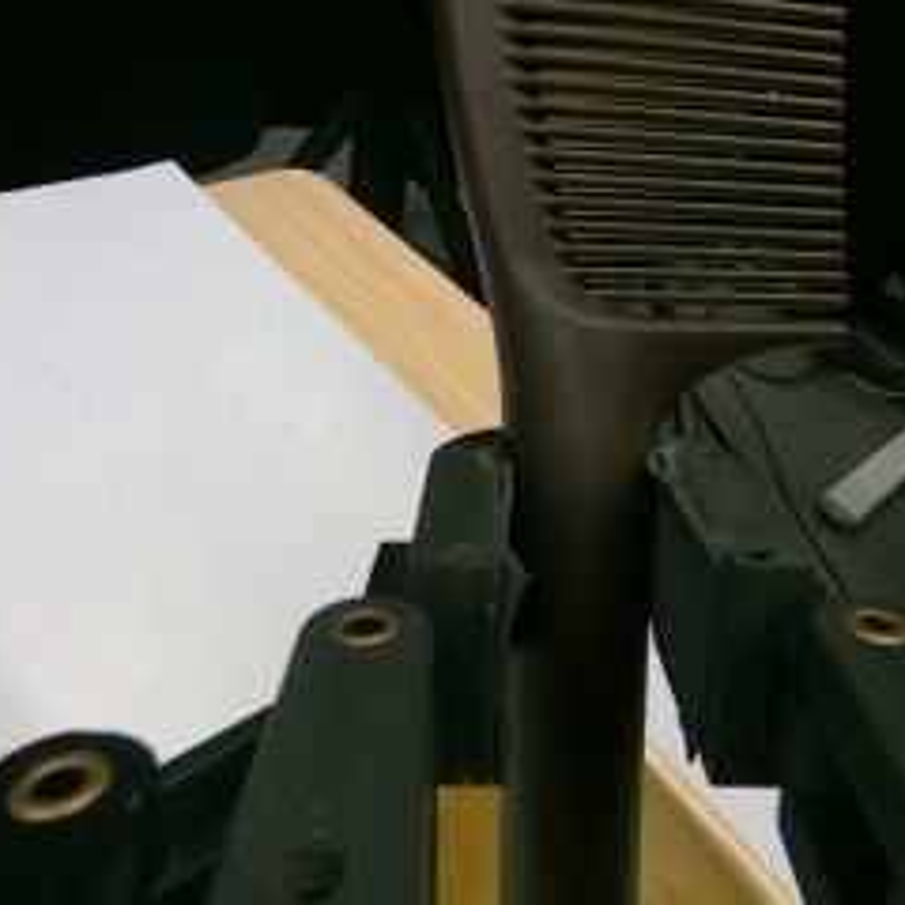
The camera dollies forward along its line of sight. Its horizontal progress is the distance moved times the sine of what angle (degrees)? ~44 degrees.
